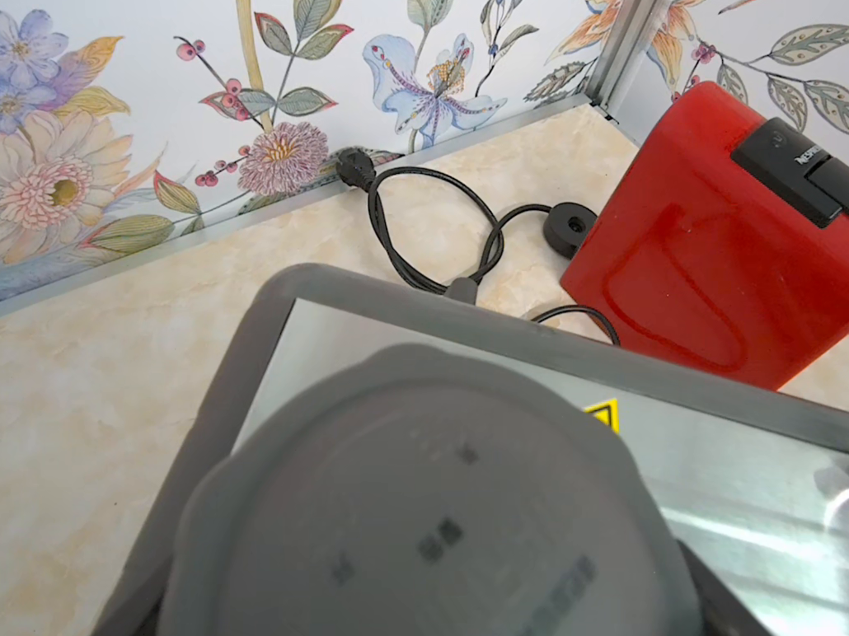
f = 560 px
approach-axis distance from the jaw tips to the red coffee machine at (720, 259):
29.6 centimeters
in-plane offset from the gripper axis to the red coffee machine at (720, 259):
Right: 20.7 centimeters, down: 9.2 centimeters
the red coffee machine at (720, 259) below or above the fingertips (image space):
Above
